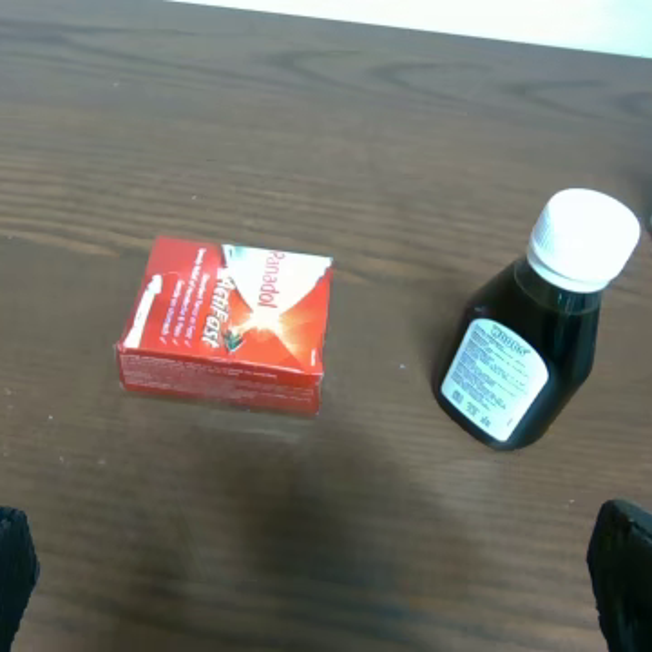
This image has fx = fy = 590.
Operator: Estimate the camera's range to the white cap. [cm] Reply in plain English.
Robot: Roughly 18.3 centimeters.
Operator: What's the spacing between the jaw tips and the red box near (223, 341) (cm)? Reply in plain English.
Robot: I estimate 15.3 centimeters.
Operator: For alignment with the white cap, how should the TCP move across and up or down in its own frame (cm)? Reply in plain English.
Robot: I'd say 9.0 centimeters right and 1.7 centimeters up.
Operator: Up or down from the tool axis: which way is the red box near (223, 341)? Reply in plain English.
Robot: It's down in the gripper's frame.
